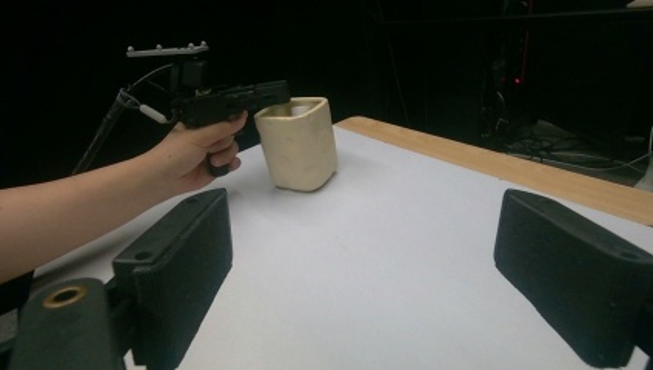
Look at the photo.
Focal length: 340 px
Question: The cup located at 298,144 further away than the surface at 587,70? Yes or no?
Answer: no

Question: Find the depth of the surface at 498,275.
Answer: 28.7 cm

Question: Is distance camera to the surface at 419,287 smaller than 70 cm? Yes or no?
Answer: yes

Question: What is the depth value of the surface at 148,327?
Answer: 6.5 cm

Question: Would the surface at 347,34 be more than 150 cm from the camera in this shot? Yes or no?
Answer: no

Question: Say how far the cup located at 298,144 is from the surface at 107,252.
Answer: 26.7 cm

